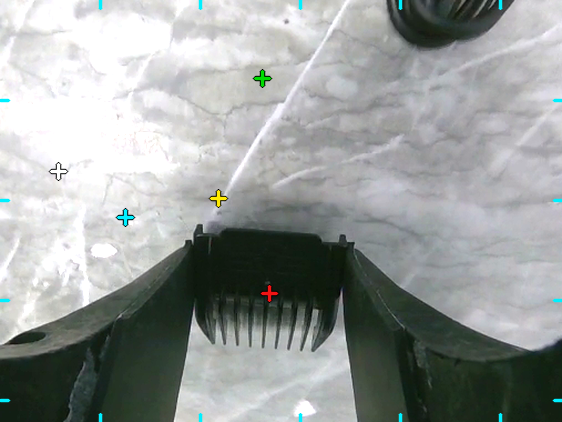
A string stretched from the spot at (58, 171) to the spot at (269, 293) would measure 8 centimeters.
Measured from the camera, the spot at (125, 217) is 15 centimeters away.
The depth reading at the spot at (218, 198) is 15 centimeters.
